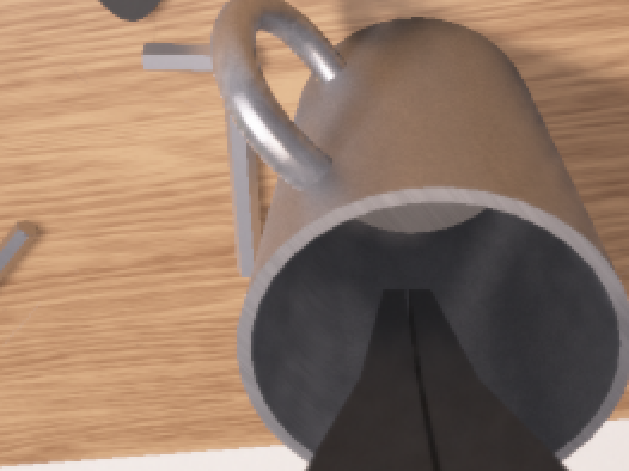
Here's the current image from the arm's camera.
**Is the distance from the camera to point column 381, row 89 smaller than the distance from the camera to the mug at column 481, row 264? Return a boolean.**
true

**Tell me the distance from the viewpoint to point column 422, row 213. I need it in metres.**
Roughly 0.263 m from the viewpoint.

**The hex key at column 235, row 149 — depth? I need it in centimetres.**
25.0 cm from the camera.

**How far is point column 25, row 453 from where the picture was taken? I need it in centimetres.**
The camera is 35.0 cm from point column 25, row 453.

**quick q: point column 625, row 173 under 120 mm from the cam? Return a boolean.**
false

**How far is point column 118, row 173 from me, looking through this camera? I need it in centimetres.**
About 26.9 cm.

